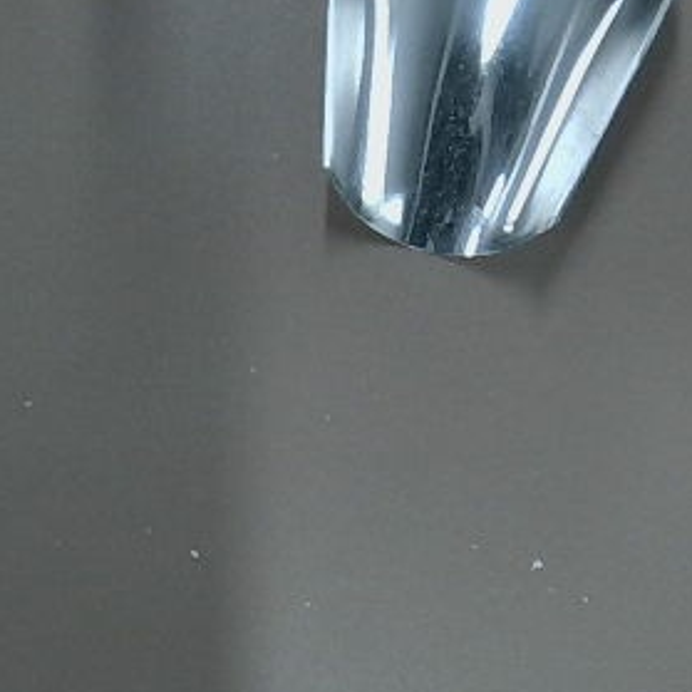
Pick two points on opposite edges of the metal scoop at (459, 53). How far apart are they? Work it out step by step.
True size ≈ 8.6 cm
Edge pixels: (326, 49), (643, 60)
Apparent size = √((643 - 326)² + (60 - 49)²) = 317 px
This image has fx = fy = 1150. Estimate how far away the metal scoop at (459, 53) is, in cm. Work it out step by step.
Depth = focal length · true size / apparent size = 1150 · 8.6 / 317 = 31.2 cm
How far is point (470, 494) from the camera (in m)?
0.341
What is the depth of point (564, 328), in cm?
33.8
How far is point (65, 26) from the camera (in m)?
0.343
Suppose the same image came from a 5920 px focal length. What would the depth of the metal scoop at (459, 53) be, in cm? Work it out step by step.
Depth = focal length · true size / apparent size = 5920 · 8.6 / 317 = 160.6 cm
